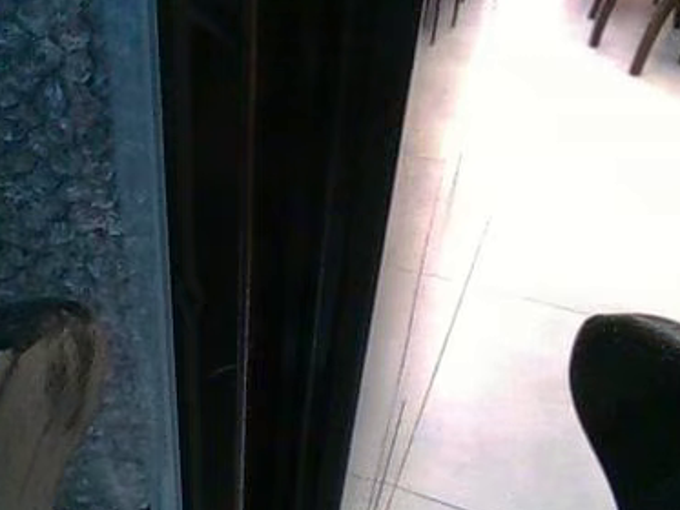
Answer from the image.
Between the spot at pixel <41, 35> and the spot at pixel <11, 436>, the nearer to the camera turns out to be the spot at pixel <11, 436>.
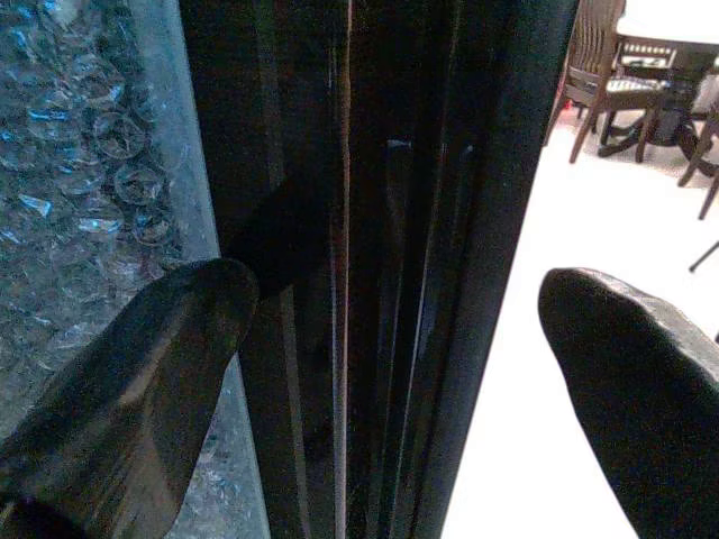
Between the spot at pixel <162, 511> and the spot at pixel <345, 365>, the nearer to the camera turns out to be the spot at pixel <162, 511>.
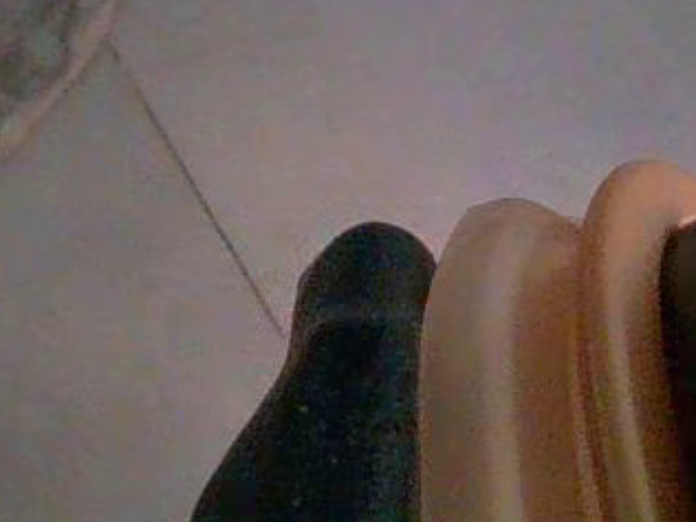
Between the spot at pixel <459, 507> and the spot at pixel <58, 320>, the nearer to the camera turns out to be the spot at pixel <459, 507>.
